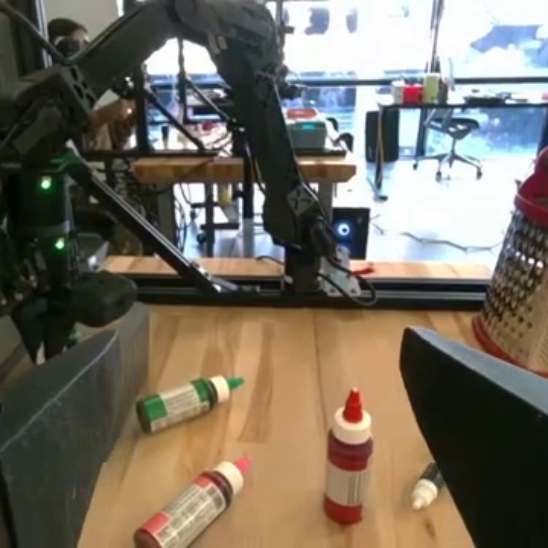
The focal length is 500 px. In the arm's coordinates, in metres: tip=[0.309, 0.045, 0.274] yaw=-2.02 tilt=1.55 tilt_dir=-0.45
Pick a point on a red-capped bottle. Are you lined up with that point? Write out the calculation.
Red-capped bottle: at (350, 458)
Going straight down, the gripper lands: below the image
Gap right in the image ≈ 0.068 m
Gap up in the image ≈ 0.197 m
Image right, in the arm's axes = (cos(yaw), sin(yaw)) = (cos(-2.02), sin(-2.02)) = (-0.434, -0.901)
Image up, in the arm's axes = (-sin(yaw), cos(yaw)) = (0.901, -0.434)
Move = gap right · image right + gap up · image up = 0.068 · (-0.434, -0.901) + 0.197 · (0.901, -0.434) = (0.148, -0.147) m
New position = tip + move = (0.309, 0.045) + (0.148, -0.147) = (0.457, -0.102) m
Length of the move = √(0.148² + (-0.147)²) = 0.209 m
Lined up (within 0.02 m)? 0.209 ≥ 0.02, so no
